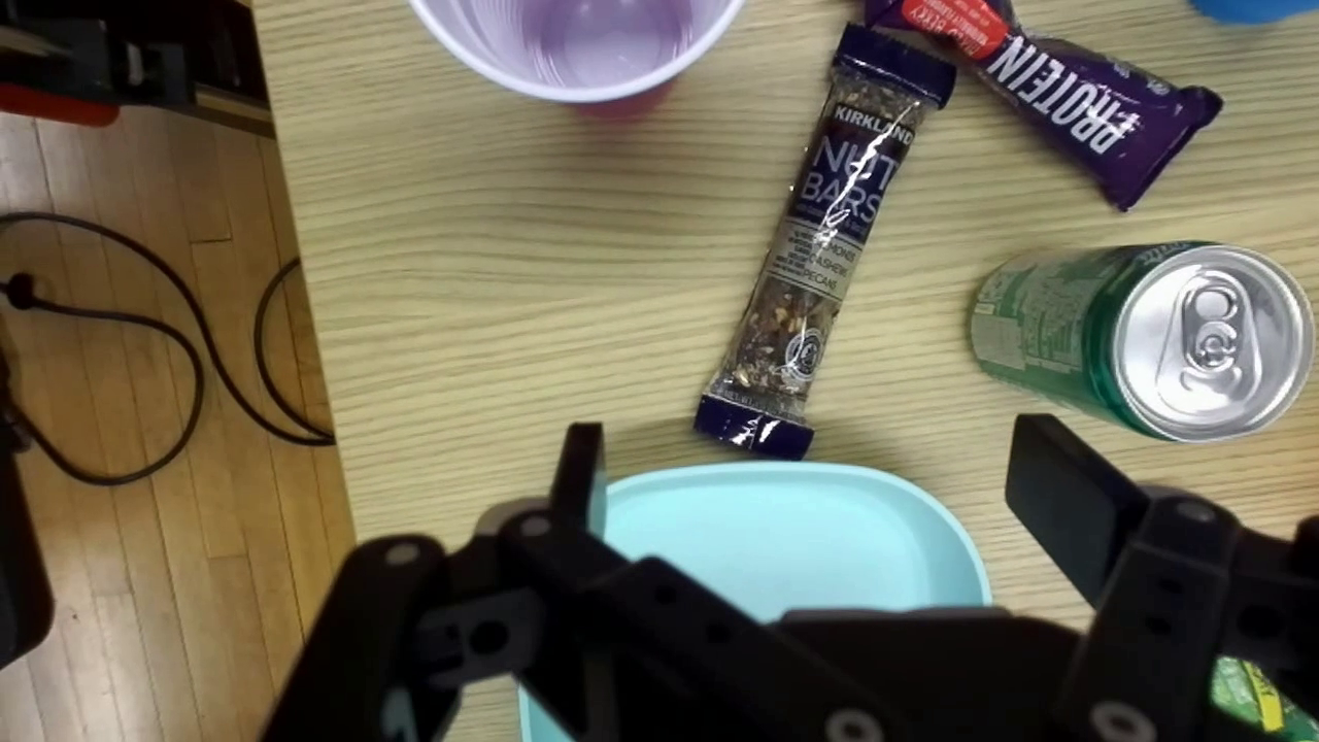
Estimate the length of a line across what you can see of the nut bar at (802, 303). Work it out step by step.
Physical size ≈ 16.7 cm
Edge pixels: (746, 449), (904, 42)
Size in the image = √((904 − 746)² + (449 − 42)²) = 437 px
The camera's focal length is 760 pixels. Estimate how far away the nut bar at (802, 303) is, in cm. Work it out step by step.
Distance = focal length × physical size ÷ size in the image = 760 × 16.7 ÷ 437 = 29.0 cm
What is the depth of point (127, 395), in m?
1.11
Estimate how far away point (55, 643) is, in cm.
118.0
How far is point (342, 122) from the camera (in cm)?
29.8
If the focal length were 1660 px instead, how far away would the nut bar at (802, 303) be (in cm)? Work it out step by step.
Distance = focal length × physical size ÷ size in the image = 1660 × 16.7 ÷ 437 = 63.4 cm
